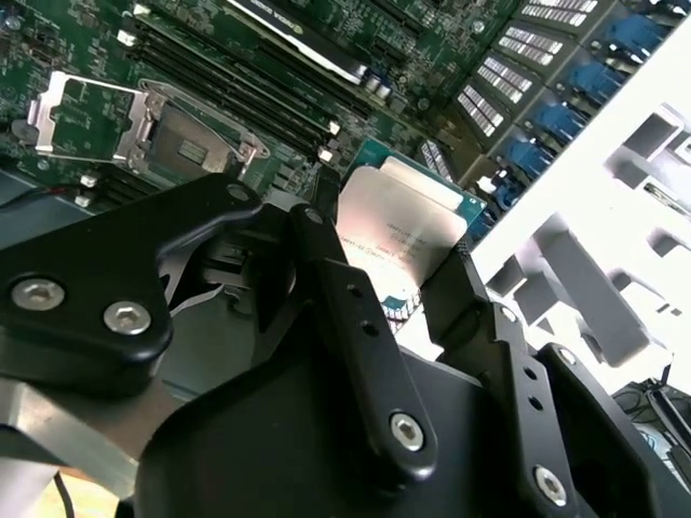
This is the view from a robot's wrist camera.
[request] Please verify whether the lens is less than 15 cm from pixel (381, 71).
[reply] no
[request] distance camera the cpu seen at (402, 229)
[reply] Depth: 14.1 cm.
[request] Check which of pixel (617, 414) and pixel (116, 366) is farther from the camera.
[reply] It would be pixel (617, 414).
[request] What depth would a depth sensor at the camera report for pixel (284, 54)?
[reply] It's 28.6 cm away.
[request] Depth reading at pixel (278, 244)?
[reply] Around 10.8 cm.
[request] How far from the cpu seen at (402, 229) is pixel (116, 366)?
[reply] Straight line: 9.9 cm.
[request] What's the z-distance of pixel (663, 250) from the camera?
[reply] I'd estimate 37.3 cm.
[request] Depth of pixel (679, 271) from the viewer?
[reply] Roughly 38.5 cm.
